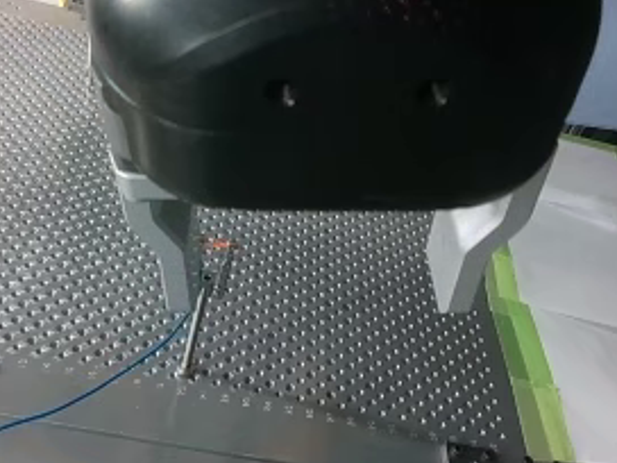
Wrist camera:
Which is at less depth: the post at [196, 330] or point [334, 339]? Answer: The post at [196, 330] sits closer.
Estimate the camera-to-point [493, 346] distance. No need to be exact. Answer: Approximately 76 cm.
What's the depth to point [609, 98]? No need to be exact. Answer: Roughly 124 cm from the viewpoint.
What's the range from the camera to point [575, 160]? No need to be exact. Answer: Looks like 114 cm.
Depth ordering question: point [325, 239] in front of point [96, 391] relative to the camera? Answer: No.
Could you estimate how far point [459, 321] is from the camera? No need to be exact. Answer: It's about 77 cm away.
